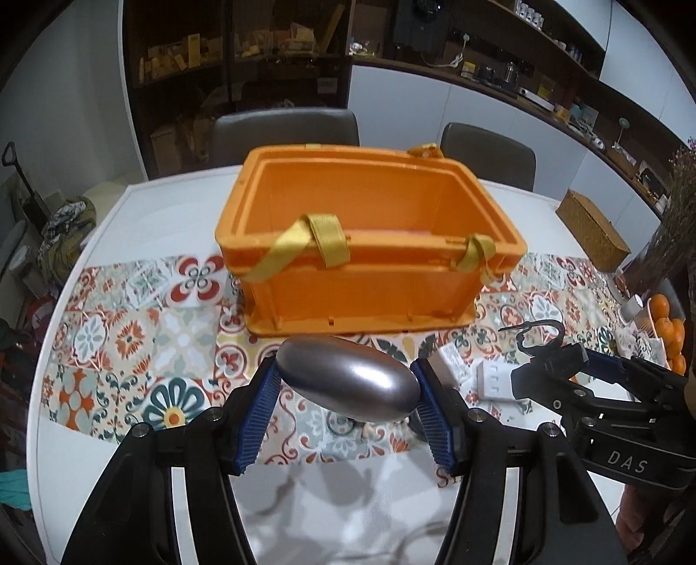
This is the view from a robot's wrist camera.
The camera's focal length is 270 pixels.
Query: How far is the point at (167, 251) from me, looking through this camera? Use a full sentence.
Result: The point at (167, 251) lies at roughly 36.7 cm from the camera.
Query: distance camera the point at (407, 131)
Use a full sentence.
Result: The range from the camera to the point at (407, 131) is 87.6 cm.
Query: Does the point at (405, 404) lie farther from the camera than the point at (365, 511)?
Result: no
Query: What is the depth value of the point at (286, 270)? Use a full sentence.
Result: Seen from the camera, the point at (286, 270) lies at a depth of 21.0 cm.
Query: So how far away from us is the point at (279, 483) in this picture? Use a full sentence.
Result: Looking through the camera, the point at (279, 483) is about 20.6 cm away.
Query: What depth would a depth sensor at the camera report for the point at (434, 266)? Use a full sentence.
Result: The distance between the camera and the point at (434, 266) comes out to 22.8 cm.
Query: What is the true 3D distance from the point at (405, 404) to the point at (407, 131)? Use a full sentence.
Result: As the crow flies, the point at (405, 404) to the point at (407, 131) is 106.0 cm.
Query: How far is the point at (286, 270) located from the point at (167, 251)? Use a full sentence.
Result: The point at (286, 270) and the point at (167, 251) sit about 29.6 cm from each other.
